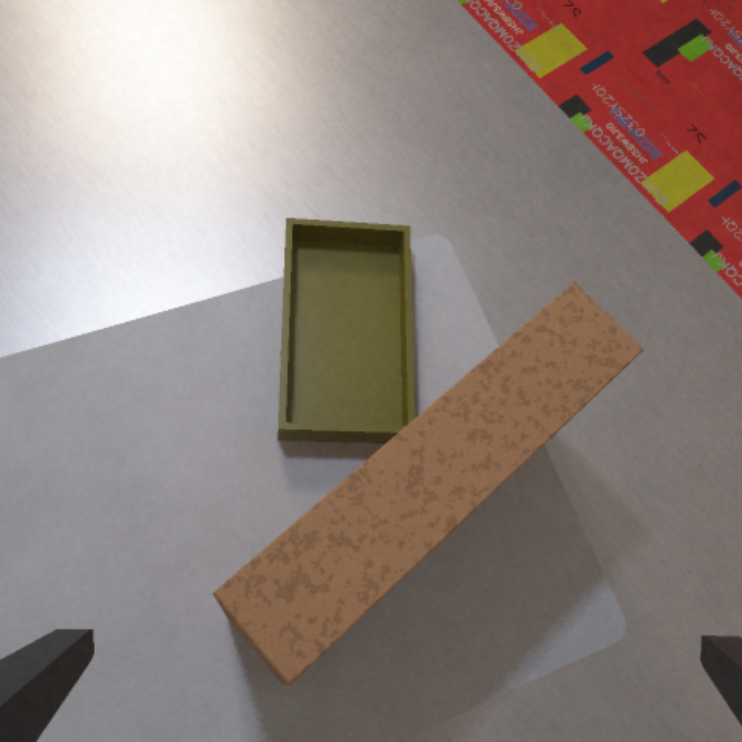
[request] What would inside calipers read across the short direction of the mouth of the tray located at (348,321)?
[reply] 6.5 cm.
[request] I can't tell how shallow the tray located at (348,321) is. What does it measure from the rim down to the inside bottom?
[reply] 1.8 cm.
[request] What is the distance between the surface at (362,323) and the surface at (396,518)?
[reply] 18.1 cm.
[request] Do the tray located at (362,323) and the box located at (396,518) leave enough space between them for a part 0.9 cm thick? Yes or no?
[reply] No.
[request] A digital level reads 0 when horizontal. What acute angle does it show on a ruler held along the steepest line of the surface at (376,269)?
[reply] 0 deg.
